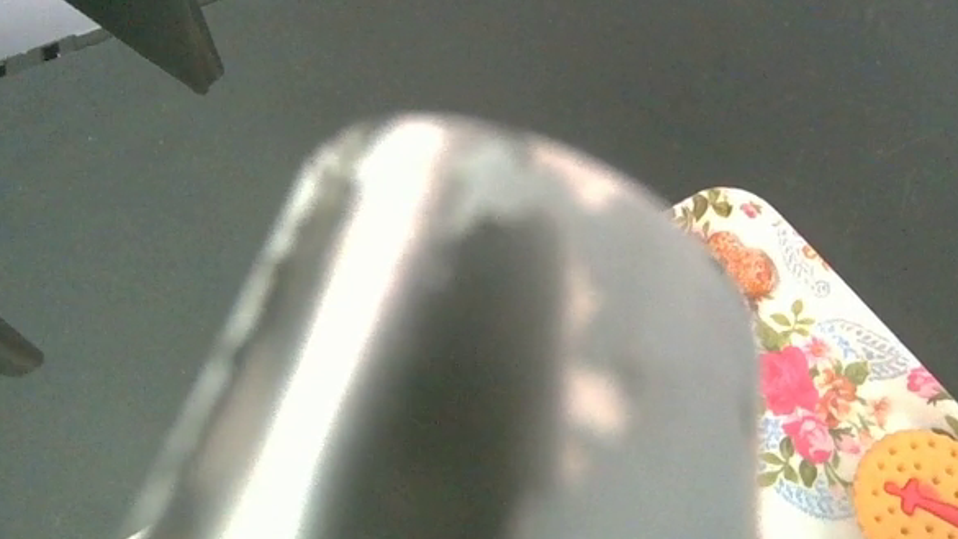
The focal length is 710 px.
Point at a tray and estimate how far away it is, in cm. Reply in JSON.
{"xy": [821, 377], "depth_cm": 25.9}
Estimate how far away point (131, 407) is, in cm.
27.1
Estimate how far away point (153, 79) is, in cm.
37.0
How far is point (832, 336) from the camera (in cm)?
26.7
